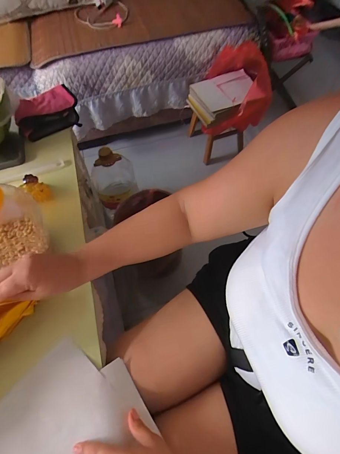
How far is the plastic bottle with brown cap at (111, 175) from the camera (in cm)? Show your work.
Opposite edges: (101, 147), (123, 201)
True size ≈ 20.8 cm
Apparent size = √((123 - 101)² + (201 - 147)²) = 58 px
Focal length ≈ 270 px
Distance = focal length × true size / apparent size = 270 × 20.8 / 58 = 96.8 cm
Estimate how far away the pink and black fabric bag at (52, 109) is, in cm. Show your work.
Opposite edges: (15, 123), (77, 102)
True size ≈ 17.1 cm
Apparent size = √((77 - 15)² + (123 - 102)²) = 65 px
Distance = focal length × true size / apparent size = 270 × 17.1 / 65 = 71.0 cm
